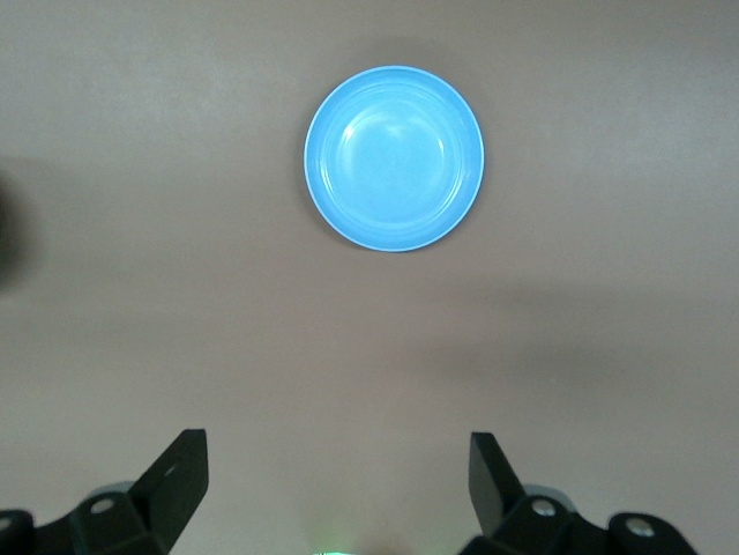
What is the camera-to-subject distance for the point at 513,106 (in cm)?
50.3

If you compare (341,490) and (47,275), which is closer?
(47,275)

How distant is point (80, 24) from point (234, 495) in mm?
603

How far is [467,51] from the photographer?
0.49 meters

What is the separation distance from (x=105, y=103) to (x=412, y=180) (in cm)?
35.8

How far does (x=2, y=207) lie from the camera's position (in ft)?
1.72

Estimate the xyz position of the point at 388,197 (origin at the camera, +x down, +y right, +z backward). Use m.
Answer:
(-0.095, 0.019, -0.518)

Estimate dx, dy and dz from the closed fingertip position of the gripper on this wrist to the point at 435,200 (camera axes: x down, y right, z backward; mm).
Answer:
(-151, 84, -354)

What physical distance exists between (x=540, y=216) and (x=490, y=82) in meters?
0.16

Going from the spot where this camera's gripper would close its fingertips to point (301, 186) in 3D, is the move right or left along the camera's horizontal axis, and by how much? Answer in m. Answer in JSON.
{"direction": "left", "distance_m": 0.071}

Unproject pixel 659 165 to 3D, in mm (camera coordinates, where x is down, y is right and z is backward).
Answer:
(-133, 337, -519)

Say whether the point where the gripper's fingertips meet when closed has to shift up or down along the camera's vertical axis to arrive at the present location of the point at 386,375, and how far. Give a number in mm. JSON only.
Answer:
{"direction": "down", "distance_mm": 63}

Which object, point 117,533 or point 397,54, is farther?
point 397,54

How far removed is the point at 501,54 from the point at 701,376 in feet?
1.57

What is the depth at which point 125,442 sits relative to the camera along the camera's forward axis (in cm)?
59.3

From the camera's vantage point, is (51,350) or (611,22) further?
(51,350)

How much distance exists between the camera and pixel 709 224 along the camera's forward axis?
53.5cm

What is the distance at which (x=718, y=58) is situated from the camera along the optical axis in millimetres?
495

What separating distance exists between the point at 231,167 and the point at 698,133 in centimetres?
54.1

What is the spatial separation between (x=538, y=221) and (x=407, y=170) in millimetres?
169

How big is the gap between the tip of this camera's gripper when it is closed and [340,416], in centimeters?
44.1

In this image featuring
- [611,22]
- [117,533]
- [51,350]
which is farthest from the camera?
[51,350]

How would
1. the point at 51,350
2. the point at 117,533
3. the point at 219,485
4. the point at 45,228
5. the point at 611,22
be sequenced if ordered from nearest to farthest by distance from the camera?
the point at 117,533 → the point at 611,22 → the point at 45,228 → the point at 51,350 → the point at 219,485

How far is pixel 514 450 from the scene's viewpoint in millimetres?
600

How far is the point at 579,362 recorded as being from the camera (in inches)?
22.52

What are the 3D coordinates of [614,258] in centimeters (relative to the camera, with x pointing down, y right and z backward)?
(-2.6, 29.6, -54.3)

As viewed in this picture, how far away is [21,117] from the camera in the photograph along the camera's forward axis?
0.50 metres
